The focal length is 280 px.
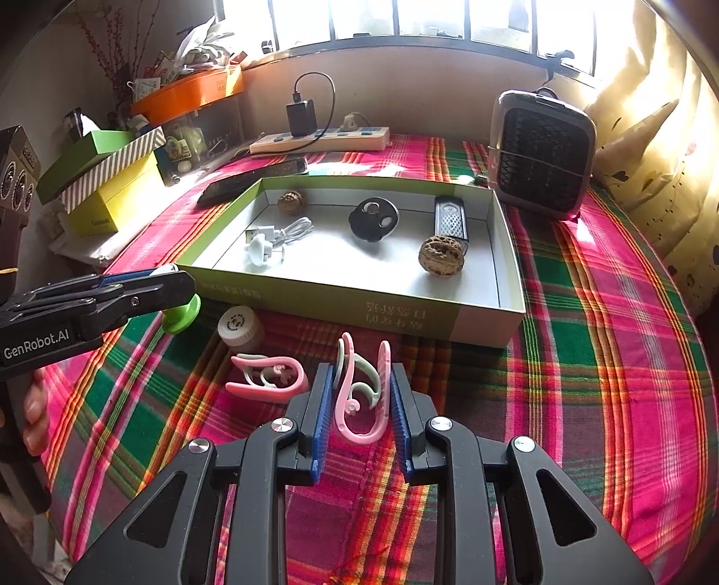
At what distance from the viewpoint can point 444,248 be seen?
178mm

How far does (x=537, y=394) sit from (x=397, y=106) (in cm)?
56.7

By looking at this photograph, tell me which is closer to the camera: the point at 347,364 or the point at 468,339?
the point at 347,364

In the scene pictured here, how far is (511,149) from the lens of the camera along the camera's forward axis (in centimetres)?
21.9

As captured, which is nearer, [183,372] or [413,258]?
[183,372]

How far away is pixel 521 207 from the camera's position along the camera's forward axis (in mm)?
256

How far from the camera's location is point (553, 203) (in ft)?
0.742

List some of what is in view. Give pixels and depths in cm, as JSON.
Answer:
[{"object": "cardboard box", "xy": [360, 311], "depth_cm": 15.9}, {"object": "woven plaid cloth", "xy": [584, 315], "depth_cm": 16.1}]

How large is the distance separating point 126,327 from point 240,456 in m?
0.222

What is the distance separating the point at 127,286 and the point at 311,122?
45.3cm

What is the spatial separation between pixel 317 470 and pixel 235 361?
100mm

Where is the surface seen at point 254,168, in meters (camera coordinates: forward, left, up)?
(0.410, 0.175, 0.228)

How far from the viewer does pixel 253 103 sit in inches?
20.84

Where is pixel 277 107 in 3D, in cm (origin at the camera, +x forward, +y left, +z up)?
(52.8, 19.3, 46.8)

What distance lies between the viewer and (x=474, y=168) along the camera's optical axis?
0.348 m

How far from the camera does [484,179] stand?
0.991 feet

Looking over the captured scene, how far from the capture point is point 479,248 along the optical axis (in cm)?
21.5

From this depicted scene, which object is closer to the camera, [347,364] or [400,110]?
[347,364]
